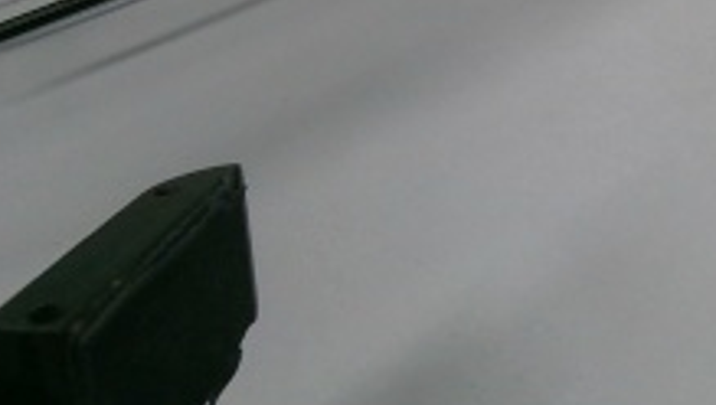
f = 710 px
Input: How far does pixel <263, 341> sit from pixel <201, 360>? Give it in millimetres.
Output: 71 millimetres
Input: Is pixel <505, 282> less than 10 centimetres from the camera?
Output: nope
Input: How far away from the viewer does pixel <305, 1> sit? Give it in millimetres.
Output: 209 millimetres
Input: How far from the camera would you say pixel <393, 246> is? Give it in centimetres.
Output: 16 centimetres
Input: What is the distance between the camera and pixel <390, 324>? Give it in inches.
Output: 6 inches
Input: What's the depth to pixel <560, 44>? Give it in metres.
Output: 0.19 metres
